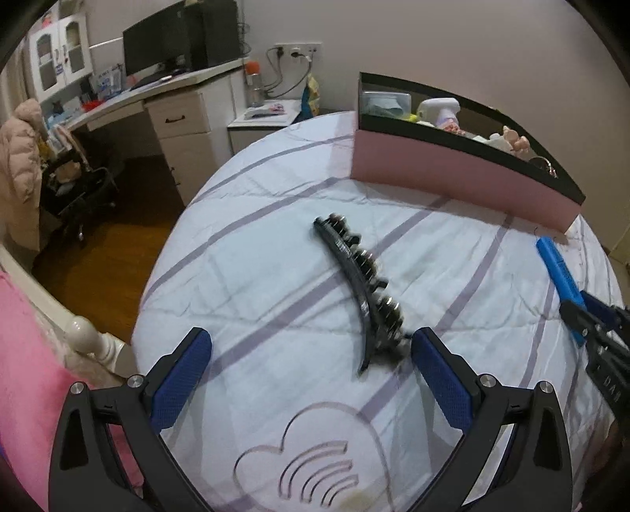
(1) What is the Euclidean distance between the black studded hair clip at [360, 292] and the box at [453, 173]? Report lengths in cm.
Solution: ~13.4 cm
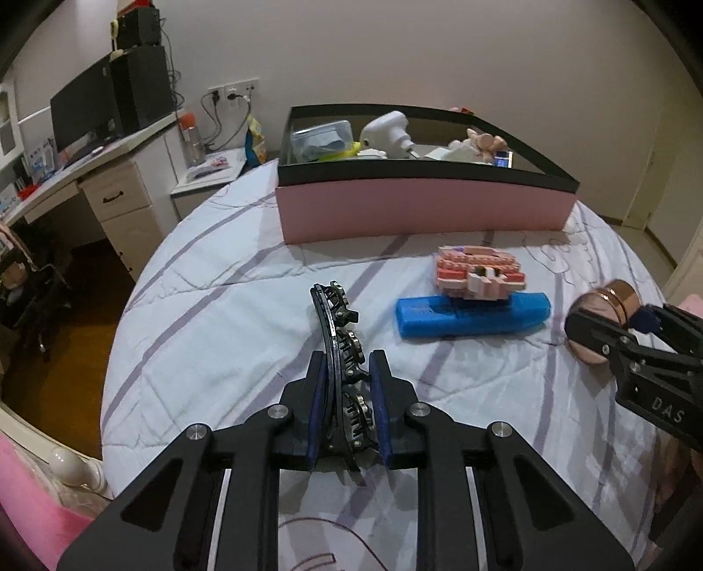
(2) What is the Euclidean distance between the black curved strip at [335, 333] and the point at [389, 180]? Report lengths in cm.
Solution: ~10.2 cm
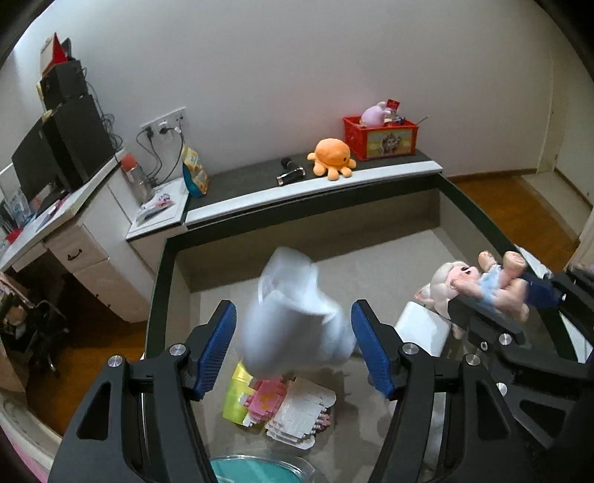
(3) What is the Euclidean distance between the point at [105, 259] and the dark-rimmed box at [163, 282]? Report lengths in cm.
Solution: ~78.4 cm
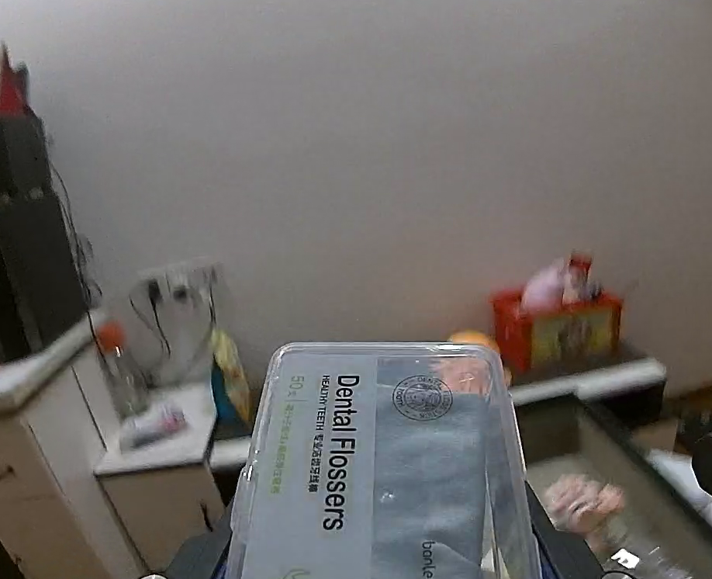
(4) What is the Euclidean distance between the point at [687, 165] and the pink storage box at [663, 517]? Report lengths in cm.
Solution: ~149.7 cm
